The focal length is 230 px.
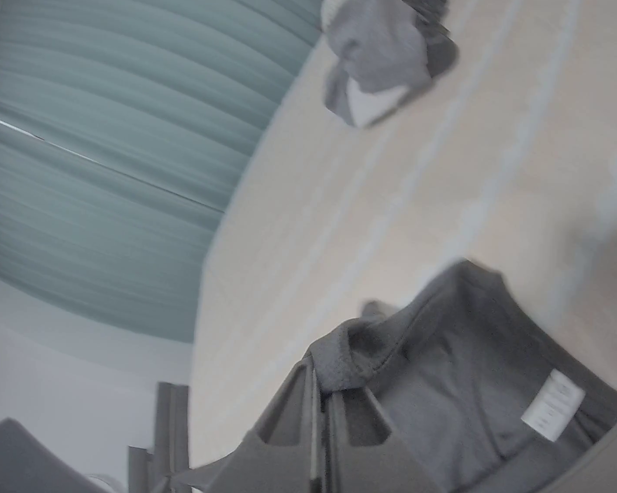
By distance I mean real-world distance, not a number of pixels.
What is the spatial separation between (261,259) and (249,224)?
21.5cm

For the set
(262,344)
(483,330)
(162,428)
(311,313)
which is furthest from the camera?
(162,428)

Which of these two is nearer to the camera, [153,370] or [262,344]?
[262,344]

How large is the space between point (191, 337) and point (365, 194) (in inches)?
98.58

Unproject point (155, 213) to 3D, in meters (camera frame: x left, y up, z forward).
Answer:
(1.043, 0.219, 1.365)

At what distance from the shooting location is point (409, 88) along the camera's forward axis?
20.6 cm

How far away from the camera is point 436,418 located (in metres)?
0.111

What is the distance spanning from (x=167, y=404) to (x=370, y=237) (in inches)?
92.98

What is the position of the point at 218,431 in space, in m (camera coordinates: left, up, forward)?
(0.222, -0.446, 0.434)

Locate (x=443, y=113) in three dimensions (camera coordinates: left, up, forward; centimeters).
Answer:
(-13.5, 13.4, 18.4)

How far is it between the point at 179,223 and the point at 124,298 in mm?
925

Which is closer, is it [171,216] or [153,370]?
[171,216]

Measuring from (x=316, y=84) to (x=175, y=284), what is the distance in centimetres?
180.2

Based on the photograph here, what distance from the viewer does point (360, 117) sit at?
10.72 inches

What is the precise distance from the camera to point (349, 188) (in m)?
0.285

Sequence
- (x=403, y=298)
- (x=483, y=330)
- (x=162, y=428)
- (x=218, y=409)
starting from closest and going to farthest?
(x=483, y=330) < (x=403, y=298) < (x=218, y=409) < (x=162, y=428)

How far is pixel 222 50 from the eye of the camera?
0.964 meters

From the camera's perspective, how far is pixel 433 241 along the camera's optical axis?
0.166m

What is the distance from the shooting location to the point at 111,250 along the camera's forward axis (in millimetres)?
1370

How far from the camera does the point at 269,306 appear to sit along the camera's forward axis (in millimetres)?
380

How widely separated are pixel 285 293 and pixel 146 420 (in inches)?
90.90

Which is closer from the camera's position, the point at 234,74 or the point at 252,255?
the point at 252,255

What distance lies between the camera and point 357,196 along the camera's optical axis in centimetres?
26.7
